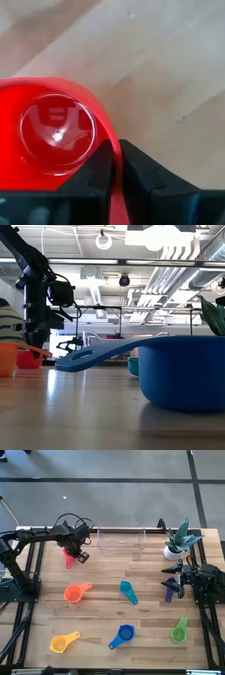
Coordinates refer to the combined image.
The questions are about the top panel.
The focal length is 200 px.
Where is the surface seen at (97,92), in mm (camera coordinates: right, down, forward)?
(-10, -13, 130)

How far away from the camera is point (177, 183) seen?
0.064 m

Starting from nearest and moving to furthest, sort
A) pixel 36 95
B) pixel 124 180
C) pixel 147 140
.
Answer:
1. pixel 124 180
2. pixel 36 95
3. pixel 147 140

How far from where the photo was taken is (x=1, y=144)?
114mm

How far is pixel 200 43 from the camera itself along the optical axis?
124 mm

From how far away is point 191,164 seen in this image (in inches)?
5.67

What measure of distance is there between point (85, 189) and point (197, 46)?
10.9 cm

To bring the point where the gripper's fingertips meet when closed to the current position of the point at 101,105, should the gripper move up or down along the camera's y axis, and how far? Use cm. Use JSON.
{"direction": "up", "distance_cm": 2.5}

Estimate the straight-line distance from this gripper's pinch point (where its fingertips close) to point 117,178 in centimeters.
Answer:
2.3

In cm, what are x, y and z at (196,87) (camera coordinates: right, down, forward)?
(5.2, -1.6, 13.1)

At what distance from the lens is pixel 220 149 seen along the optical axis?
142 millimetres

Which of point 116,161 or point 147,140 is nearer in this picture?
point 116,161

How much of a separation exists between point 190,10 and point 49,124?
0.107m

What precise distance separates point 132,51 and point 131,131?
5.2cm

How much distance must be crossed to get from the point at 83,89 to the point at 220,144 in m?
0.099

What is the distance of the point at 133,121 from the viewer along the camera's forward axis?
0.135 m

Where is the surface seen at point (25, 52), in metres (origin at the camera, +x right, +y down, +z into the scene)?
(-0.054, -0.037, 0.122)

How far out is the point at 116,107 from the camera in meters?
0.133

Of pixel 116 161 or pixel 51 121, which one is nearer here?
pixel 116 161

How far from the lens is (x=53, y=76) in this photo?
4.97 inches

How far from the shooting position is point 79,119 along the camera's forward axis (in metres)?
0.125

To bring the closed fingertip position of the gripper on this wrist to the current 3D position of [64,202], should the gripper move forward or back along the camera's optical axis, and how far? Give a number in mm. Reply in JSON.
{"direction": "back", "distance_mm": 75}

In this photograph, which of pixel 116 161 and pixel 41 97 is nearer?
pixel 116 161

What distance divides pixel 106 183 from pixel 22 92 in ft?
0.249

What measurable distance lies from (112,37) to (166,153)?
0.084 metres

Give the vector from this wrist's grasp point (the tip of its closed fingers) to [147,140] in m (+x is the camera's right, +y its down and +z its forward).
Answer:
(0.021, -0.001, 0.029)

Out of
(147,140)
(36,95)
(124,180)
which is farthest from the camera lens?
(147,140)
